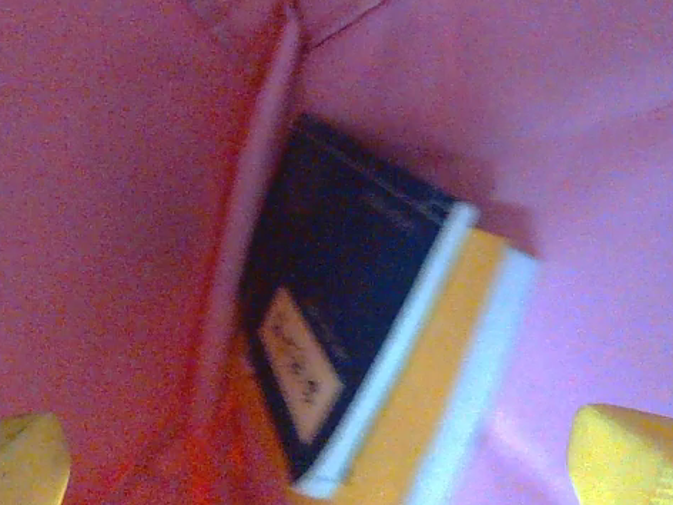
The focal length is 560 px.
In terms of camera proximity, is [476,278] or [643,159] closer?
[643,159]

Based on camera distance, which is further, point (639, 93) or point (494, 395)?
point (494, 395)

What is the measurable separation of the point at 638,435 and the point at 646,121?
0.11m

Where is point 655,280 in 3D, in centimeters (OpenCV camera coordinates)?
(8.5, 0.7, 15.1)

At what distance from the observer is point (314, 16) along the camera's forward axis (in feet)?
0.97

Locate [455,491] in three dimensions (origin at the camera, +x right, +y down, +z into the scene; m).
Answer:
(0.040, 0.080, 0.192)

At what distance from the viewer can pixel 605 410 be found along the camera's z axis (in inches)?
3.51

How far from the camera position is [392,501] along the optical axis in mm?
195

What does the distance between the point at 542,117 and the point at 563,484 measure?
0.370 ft

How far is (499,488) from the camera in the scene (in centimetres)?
18.0

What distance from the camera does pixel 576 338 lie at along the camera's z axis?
16.7 cm

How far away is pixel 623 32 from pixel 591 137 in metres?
0.03

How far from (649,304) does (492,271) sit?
0.04 metres

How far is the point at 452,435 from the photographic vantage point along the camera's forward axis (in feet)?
0.62

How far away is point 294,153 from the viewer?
0.942 ft

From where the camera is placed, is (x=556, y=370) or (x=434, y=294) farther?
(x=434, y=294)

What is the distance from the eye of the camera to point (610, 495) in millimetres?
86
